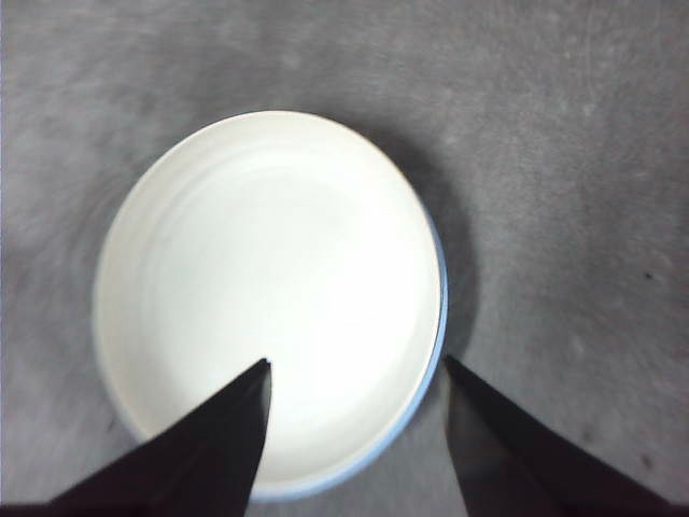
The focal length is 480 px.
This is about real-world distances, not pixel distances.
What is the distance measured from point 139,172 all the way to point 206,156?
90 mm

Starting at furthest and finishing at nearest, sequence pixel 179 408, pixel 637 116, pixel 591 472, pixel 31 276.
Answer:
pixel 31 276 → pixel 179 408 → pixel 637 116 → pixel 591 472

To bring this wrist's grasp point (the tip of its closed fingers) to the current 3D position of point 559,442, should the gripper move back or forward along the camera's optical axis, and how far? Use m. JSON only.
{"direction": "back", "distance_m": 0.041}

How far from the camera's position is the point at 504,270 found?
0.797 feet

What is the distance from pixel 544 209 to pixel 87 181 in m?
0.323

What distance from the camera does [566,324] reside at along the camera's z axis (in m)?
0.227

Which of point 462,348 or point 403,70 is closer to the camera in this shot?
point 462,348

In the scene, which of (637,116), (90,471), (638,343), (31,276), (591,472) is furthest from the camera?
(31,276)

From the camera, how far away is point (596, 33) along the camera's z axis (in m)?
0.254

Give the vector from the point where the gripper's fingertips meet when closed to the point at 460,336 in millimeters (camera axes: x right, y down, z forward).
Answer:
(53, 11, 122)

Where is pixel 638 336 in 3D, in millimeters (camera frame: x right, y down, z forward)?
(126, 35, 215)

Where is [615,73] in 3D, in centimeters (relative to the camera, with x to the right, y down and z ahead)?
(13.2, -9.3, 24.6)

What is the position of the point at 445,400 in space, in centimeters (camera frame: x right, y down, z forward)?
(2.1, 3.3, 11.3)

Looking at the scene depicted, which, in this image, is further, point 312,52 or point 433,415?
point 312,52

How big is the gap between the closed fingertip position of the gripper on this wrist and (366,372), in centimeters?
13.0

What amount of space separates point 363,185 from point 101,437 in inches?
9.19

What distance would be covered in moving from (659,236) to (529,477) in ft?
0.629

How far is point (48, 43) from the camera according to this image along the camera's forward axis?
425mm

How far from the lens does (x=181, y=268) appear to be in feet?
0.993

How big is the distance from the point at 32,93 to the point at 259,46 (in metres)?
0.226

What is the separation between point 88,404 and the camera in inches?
12.72

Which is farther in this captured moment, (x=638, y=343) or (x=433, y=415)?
(x=433, y=415)

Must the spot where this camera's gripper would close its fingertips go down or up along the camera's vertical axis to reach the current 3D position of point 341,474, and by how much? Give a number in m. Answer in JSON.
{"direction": "down", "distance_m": 0.071}

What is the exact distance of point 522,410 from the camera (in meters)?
0.093

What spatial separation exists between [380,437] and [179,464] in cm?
16.1

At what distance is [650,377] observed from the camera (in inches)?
8.29

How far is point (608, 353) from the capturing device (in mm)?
218
